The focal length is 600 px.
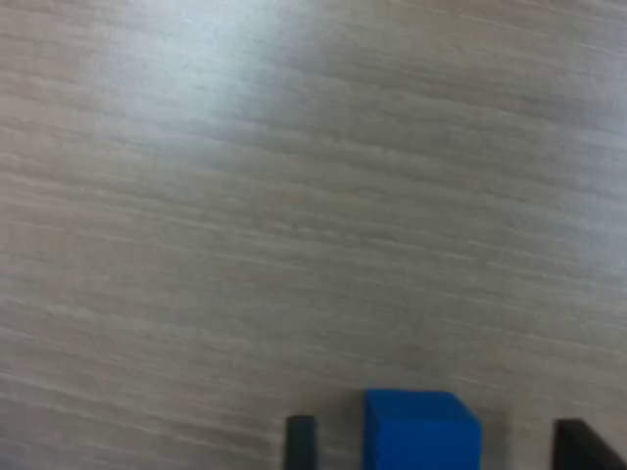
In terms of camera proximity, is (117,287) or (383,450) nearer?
(383,450)

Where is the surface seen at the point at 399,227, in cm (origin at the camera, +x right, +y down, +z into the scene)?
(2.5, -0.3, 17.0)

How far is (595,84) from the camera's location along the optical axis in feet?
0.560

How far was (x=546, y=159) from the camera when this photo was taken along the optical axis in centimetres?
17.1

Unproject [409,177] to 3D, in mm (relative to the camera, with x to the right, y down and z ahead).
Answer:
(27, -17, 170)

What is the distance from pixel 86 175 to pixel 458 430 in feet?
0.390

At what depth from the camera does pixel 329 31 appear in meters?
0.169

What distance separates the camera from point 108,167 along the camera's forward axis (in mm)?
168

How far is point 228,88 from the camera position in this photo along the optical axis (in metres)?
0.168

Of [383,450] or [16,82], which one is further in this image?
[16,82]

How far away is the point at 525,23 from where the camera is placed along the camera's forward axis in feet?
0.558

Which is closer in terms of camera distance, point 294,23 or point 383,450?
point 383,450

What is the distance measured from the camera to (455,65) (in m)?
0.170

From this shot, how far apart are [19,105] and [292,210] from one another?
81mm

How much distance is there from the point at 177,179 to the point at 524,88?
101 millimetres

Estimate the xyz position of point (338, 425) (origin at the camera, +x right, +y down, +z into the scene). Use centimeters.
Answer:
(0.7, 5.3, 17.0)

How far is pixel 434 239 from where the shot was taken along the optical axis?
0.170m

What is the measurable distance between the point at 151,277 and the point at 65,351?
31 millimetres

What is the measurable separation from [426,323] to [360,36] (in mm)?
83

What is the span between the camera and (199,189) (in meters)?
0.168

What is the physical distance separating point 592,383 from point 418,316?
5.3 cm
